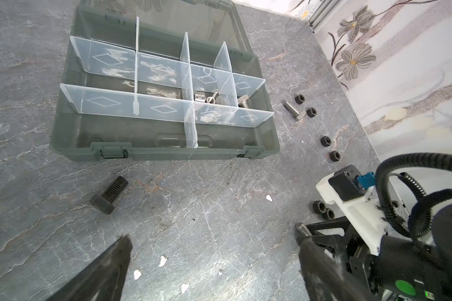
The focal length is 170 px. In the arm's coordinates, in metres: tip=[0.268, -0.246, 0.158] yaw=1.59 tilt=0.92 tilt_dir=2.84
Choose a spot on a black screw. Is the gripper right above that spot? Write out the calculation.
Black screw: at (109, 195)
Spot straight below the gripper: (168, 234)
Error right in the image ~ -0.074 m
Error up in the image ~ 0.040 m
Image right, in the arm's axes = (cos(yaw), sin(yaw)) = (cos(1.59), sin(1.59)) = (-0.019, 1.000)
Image up, in the arm's axes = (-sin(yaw), cos(yaw)) = (-1.000, -0.019)
Move = error right * image right + error up * image up = -0.074 * (-0.019, 1.000) + 0.040 * (-1.000, -0.019) = (-0.039, -0.075) m
Target = tip + move = (0.268, -0.246) + (-0.039, -0.075) = (0.229, -0.321) m
Length of the move = sqrt((-0.039)**2 + (-0.075)**2) = 0.085 m
Lined up (within 0.02 m)? 0.085 >= 0.02, so no
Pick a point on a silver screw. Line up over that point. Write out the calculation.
Silver screw: at (243, 101)
Spot straight below the gripper: (168, 234)
Error right in the image ~ 0.116 m
Error up in the image ~ 0.215 m
Image right, in the arm's axes = (cos(yaw), sin(yaw)) = (cos(1.59), sin(1.59)) = (-0.019, 1.000)
Image up, in the arm's axes = (-sin(yaw), cos(yaw)) = (-1.000, -0.019)
Move = error right * image right + error up * image up = 0.116 * (-0.019, 1.000) + 0.215 * (-1.000, -0.019) = (-0.217, 0.112) m
Target = tip + move = (0.268, -0.246) + (-0.217, 0.112) = (0.051, -0.134) m
Length of the move = sqrt((-0.217)**2 + 0.112**2) = 0.244 m
Lined up before moving (within 0.02 m)? 0.244 >= 0.02, so no
